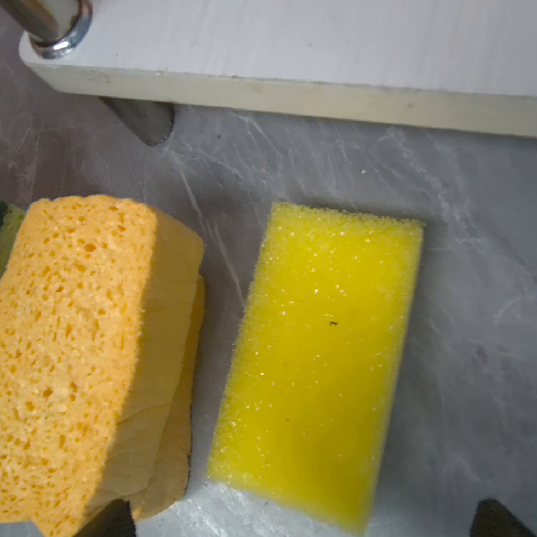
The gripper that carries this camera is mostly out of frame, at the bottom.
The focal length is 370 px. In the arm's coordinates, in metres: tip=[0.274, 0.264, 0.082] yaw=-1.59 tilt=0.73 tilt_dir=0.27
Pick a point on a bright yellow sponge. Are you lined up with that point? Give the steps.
Bright yellow sponge: at (300, 434)
Where the gripper would land, going straight down: (335, 479)
Error right in the picture ≈ -0.013 m
Error up in the picture ≈ 0.015 m
Picture right, in the arm's axes = (cos(yaw), sin(yaw)) = (cos(-1.59), sin(-1.59)) = (-0.019, -1.000)
Picture up, in the arm's axes = (-sin(yaw), cos(yaw)) = (1.000, -0.019)
Move = error right · picture right + error up · picture up = -0.013 · (-0.019, -1.000) + 0.015 · (1.000, -0.019) = (0.015, 0.013) m
Target = tip + move = (0.274, 0.264) + (0.015, 0.013) = (0.289, 0.277) m
Distance to move = √(0.015² + 0.013²) = 0.01985 m
Lined up (within 0.02 m)? 0.01985 < 0.02, so yes
